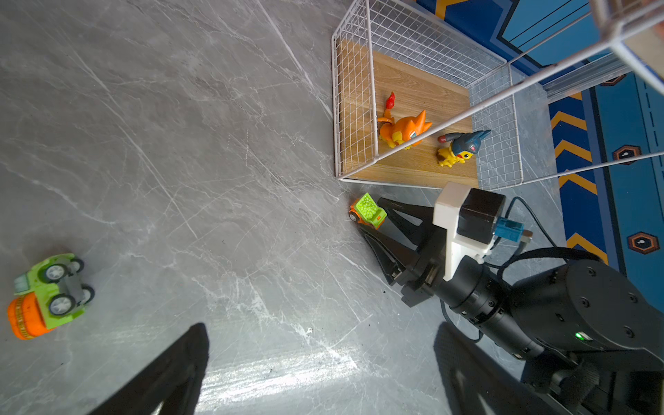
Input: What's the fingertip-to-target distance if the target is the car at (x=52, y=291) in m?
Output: 0.205 meters
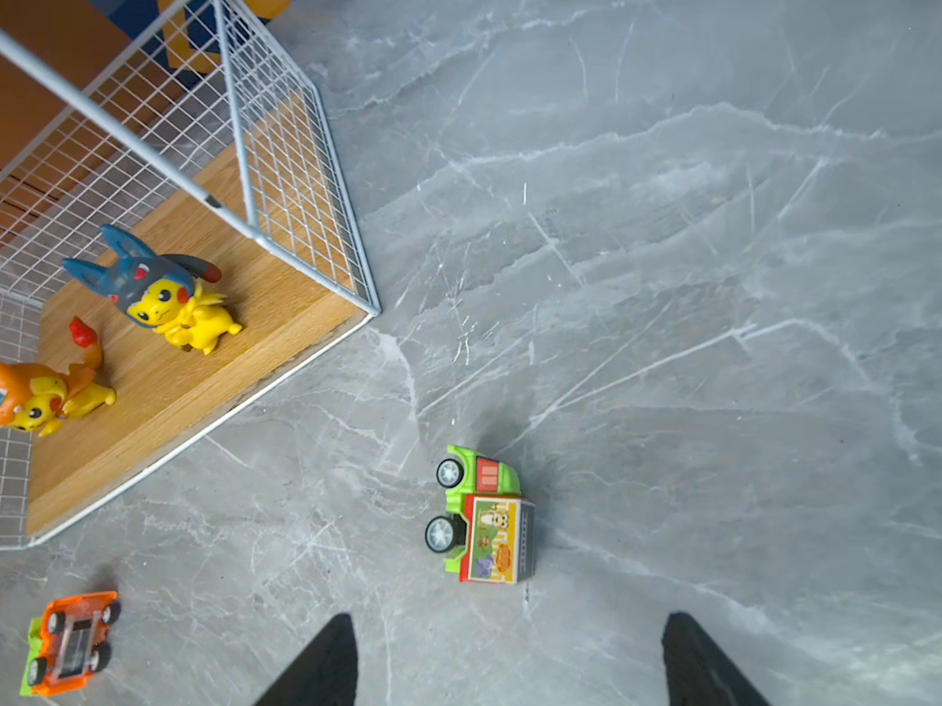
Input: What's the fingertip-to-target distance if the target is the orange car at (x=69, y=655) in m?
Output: 0.305 meters
